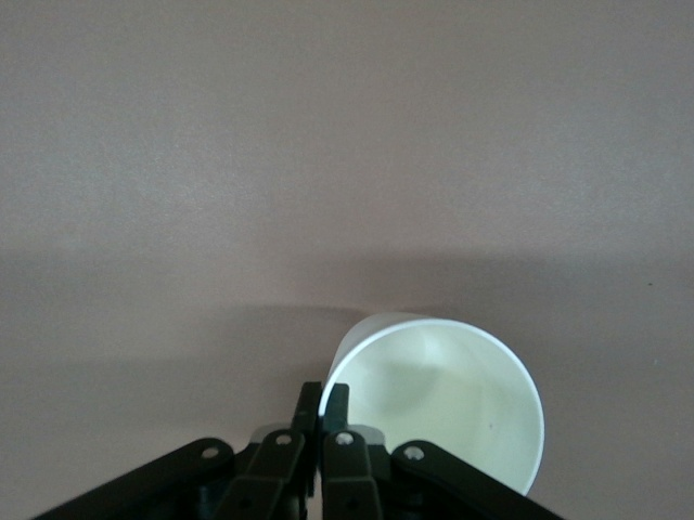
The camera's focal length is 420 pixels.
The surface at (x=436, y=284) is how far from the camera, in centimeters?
Its depth is about 24.5 centimeters.
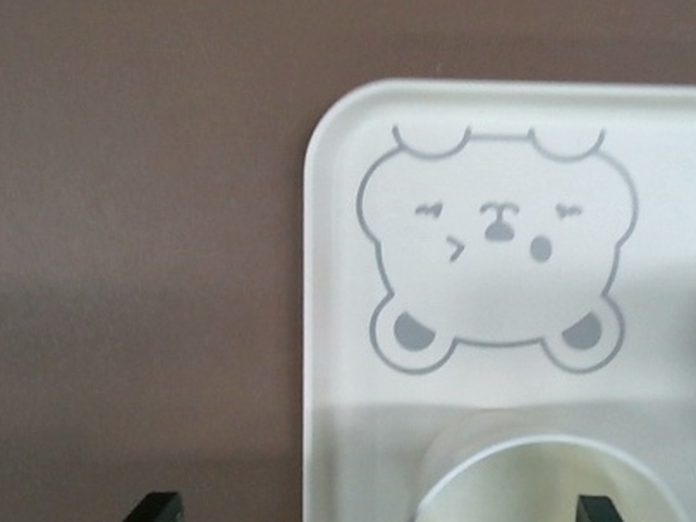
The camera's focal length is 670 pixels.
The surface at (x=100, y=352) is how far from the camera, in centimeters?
Its depth is about 25.2 centimeters.
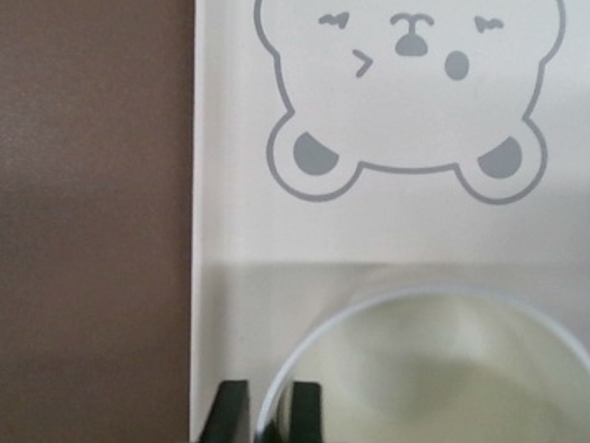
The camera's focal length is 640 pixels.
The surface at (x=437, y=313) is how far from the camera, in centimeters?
Its depth is about 20.5 centimeters.
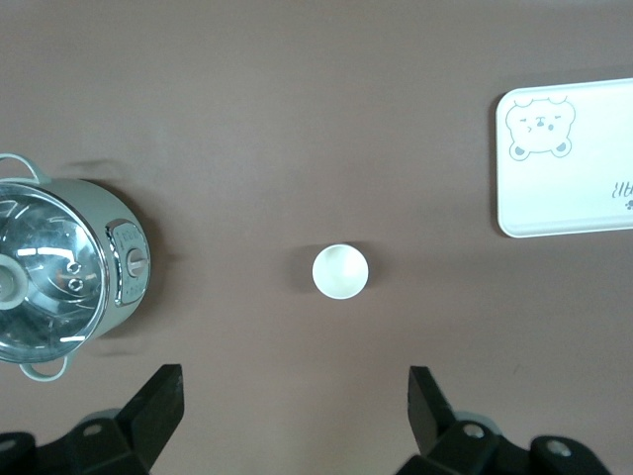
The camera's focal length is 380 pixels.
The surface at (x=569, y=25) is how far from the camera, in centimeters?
Its depth is about 55.3 centimeters.
